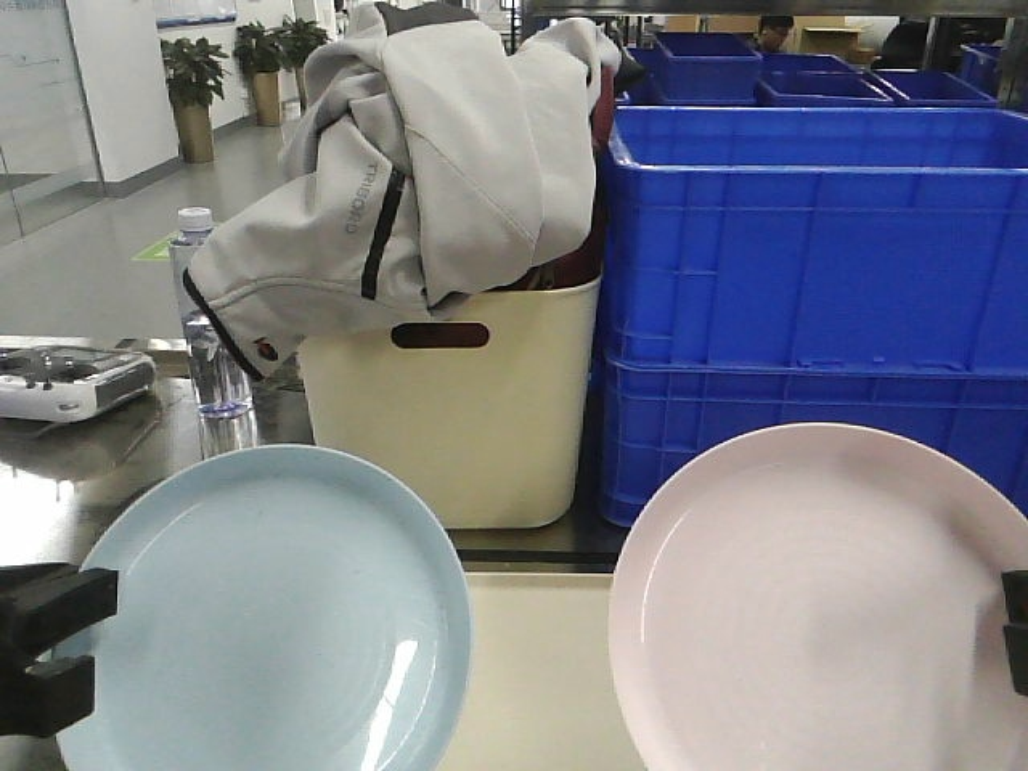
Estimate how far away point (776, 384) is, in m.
0.64
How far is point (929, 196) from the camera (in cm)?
57.6
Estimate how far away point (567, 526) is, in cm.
72.1
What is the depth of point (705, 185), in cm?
58.0
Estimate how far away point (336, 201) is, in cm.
48.4
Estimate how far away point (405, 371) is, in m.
0.63
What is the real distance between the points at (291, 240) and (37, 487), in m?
0.47
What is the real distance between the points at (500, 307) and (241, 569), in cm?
29.2
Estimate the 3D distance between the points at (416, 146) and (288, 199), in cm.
10.4
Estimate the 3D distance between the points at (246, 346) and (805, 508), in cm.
36.1
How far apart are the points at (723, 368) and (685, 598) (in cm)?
30.7
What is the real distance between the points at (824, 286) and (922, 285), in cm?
7.1
